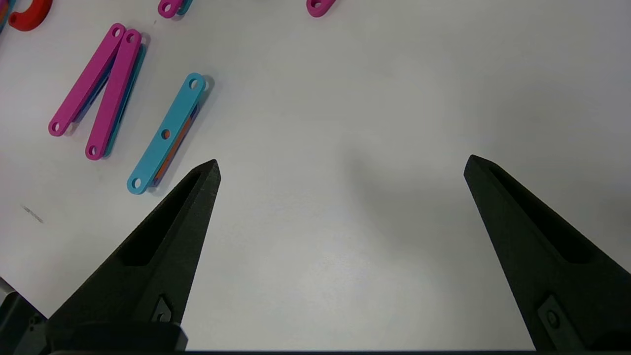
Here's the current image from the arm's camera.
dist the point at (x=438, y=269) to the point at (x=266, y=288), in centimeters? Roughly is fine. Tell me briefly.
About 13 cm apart.
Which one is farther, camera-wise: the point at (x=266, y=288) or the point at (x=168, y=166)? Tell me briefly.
Looks like the point at (x=168, y=166).
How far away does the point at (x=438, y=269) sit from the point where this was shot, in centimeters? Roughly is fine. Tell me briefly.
It's about 22 cm away.
